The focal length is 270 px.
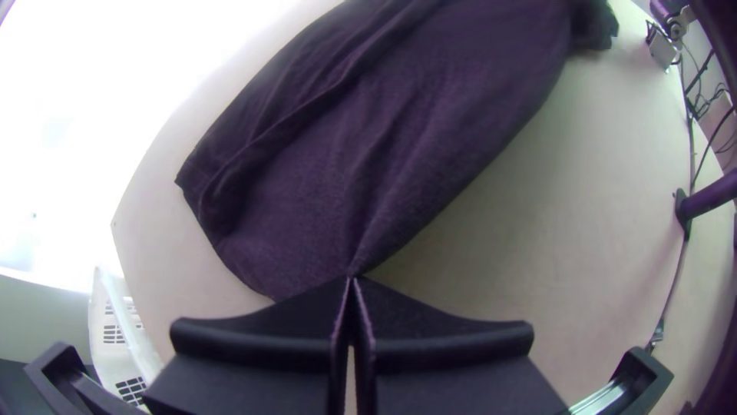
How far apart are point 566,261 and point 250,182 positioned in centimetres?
32.4

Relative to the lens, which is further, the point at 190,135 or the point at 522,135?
the point at 190,135

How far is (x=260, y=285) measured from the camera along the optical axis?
237 mm

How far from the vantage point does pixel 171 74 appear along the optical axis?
0.429 metres

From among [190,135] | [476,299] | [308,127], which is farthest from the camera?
[190,135]

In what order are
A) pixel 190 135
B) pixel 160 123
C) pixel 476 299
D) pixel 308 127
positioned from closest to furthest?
pixel 476 299 → pixel 308 127 → pixel 190 135 → pixel 160 123

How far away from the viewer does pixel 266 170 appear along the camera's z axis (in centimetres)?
27.3

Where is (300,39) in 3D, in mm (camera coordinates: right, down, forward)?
(-66, -231, 296)

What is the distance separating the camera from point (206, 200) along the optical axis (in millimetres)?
274

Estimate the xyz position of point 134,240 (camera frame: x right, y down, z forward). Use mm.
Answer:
(-362, 48, 336)

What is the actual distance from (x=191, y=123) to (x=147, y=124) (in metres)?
0.240

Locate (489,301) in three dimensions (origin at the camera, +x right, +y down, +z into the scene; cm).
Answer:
(11.3, 7.2, 18.5)

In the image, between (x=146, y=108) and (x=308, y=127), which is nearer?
(x=308, y=127)

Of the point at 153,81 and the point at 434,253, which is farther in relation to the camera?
the point at 153,81

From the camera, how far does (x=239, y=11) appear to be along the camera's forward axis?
0.428m

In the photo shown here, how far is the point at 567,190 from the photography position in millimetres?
183

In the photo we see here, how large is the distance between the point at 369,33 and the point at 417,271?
0.276 metres

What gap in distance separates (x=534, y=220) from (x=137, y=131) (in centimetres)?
72.0

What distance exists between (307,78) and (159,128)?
1.188ft

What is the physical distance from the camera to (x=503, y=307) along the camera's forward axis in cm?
18.0

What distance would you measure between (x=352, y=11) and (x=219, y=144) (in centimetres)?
25.0

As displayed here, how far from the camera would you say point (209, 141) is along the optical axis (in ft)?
0.971

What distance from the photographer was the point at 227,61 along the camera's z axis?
1.217ft
